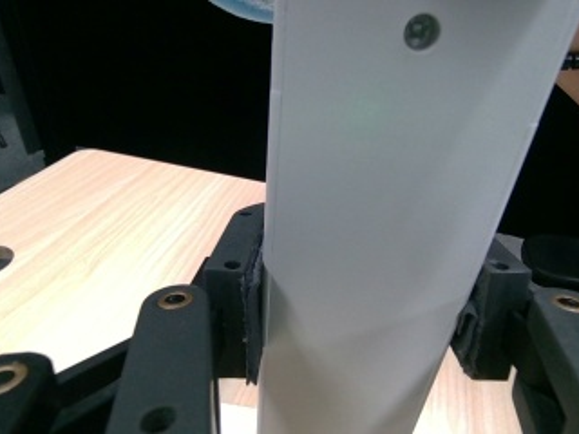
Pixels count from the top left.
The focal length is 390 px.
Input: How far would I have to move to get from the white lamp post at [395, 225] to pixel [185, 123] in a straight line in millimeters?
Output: 1247 mm
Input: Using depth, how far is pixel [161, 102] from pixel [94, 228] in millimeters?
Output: 874 mm
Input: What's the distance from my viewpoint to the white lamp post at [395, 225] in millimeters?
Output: 72 mm
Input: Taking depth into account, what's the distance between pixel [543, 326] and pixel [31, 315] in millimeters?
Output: 396 mm
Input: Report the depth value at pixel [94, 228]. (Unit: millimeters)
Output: 452 mm
